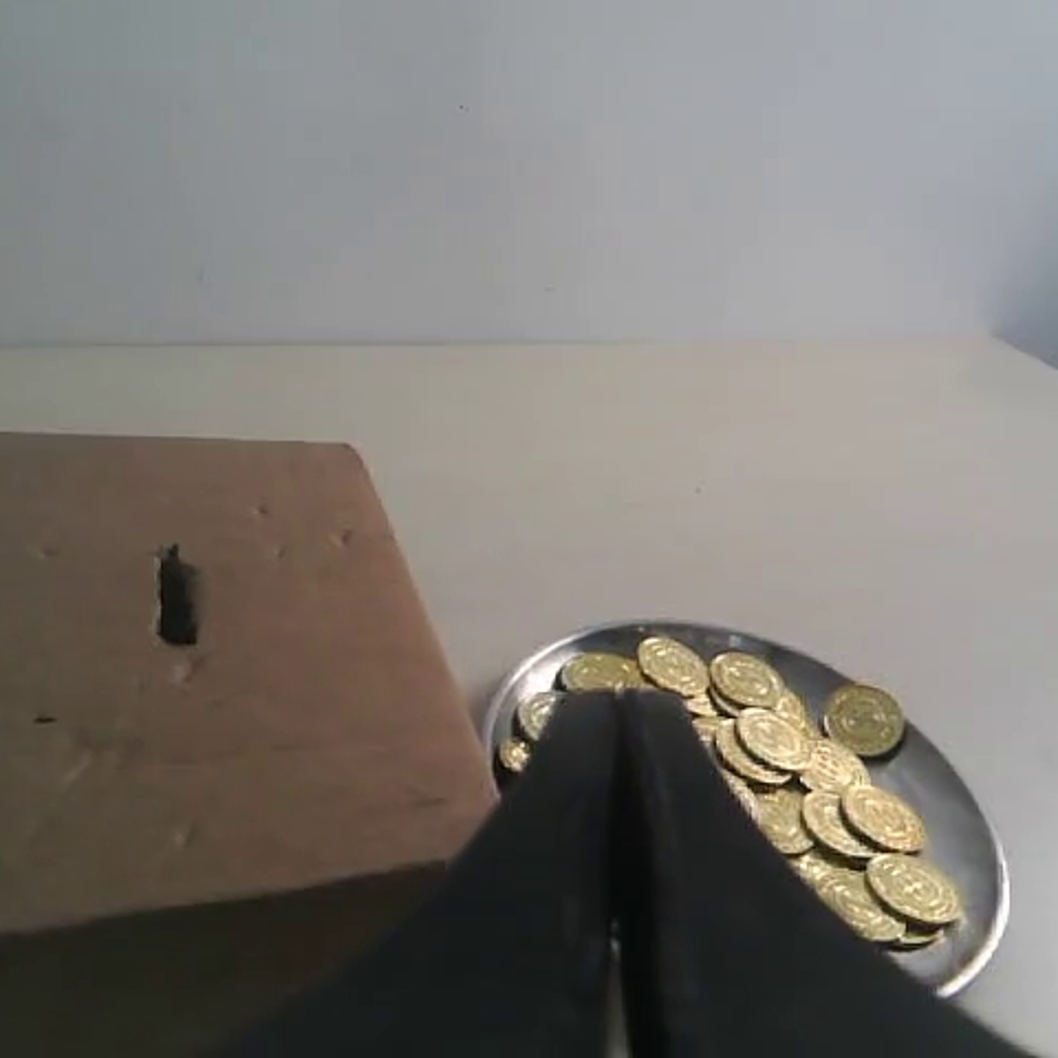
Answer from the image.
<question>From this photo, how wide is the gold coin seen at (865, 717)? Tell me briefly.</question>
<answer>roughly 1.3 in</answer>
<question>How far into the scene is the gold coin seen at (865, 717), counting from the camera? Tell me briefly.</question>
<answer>Approximately 18.9 in.</answer>
